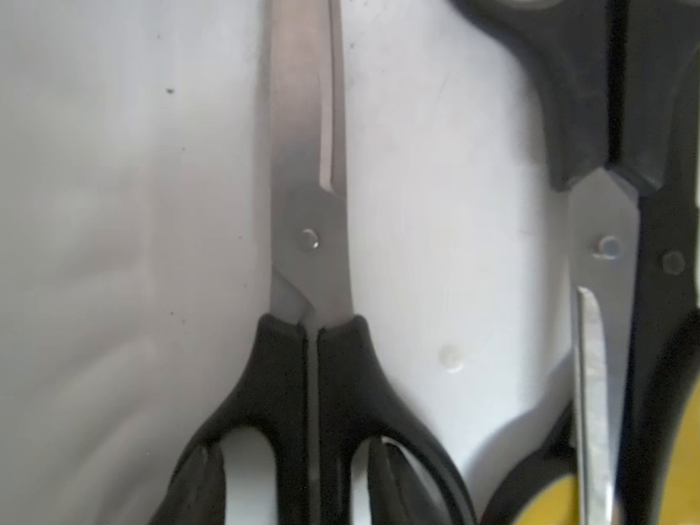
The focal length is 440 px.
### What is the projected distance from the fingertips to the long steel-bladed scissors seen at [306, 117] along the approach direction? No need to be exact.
28 millimetres

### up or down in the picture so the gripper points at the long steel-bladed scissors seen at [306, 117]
up

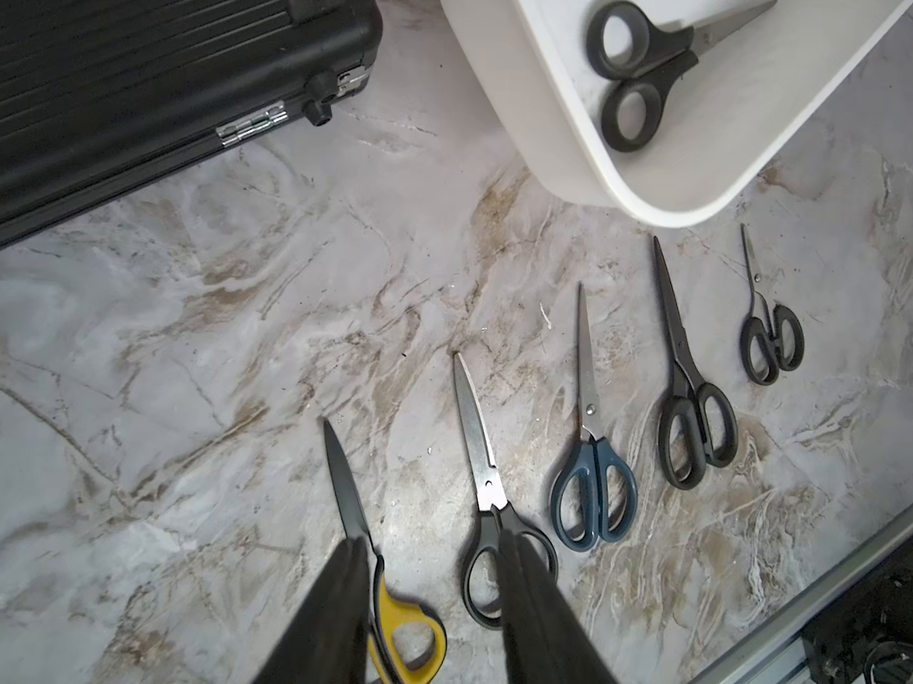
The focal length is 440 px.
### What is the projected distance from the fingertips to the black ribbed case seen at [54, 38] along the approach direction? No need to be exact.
117 millimetres

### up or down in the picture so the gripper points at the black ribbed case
up

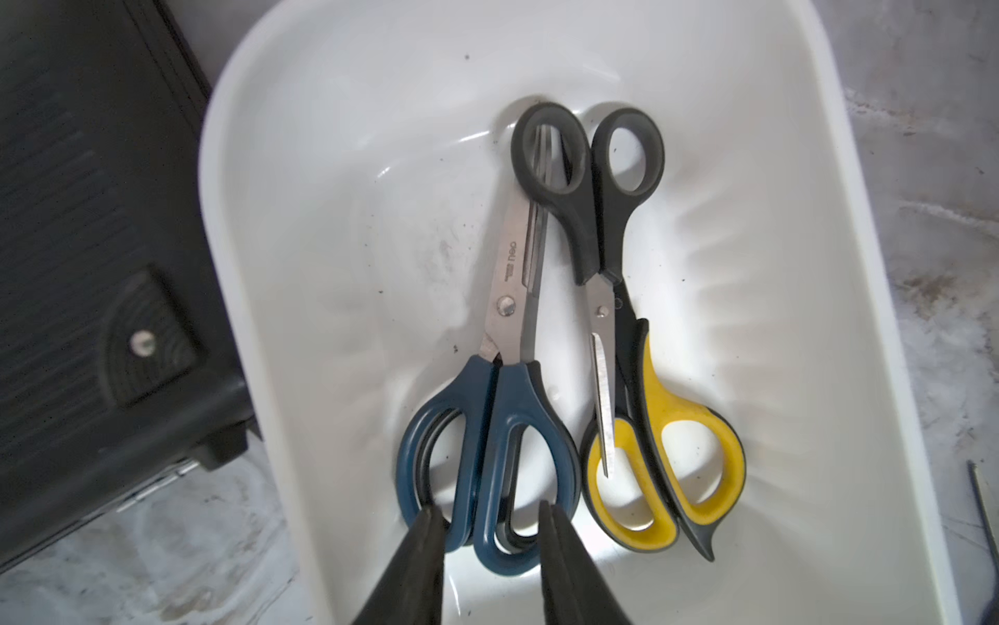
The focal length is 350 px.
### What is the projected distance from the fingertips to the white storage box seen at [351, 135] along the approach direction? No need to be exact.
73 millimetres

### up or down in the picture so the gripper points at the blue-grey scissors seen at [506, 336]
up

